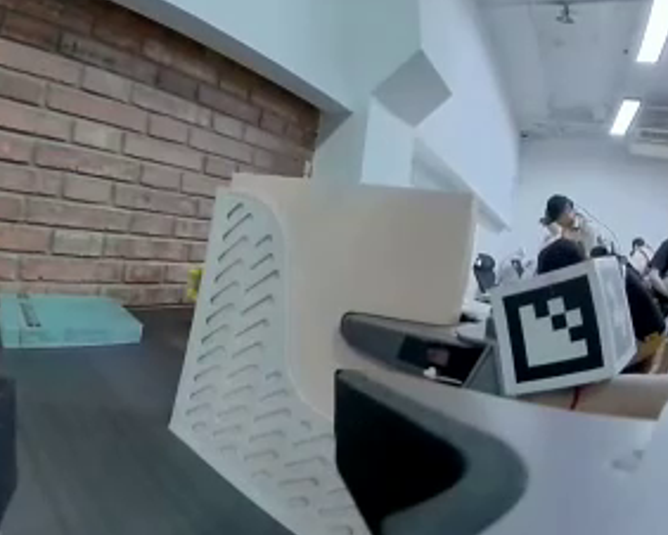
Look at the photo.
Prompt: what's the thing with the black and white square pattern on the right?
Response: a fiducial marker cube

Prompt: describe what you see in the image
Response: A gripper is at a cream and white boxy object with a textured side, with a teal box on a dark table by a brick wall, a marker cube on the right and people in the background.

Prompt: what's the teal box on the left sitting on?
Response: a dark tabletop

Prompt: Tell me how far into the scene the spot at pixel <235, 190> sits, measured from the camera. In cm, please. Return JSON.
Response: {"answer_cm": 35.7}

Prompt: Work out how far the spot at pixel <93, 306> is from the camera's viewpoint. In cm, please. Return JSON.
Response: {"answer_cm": 59.5}

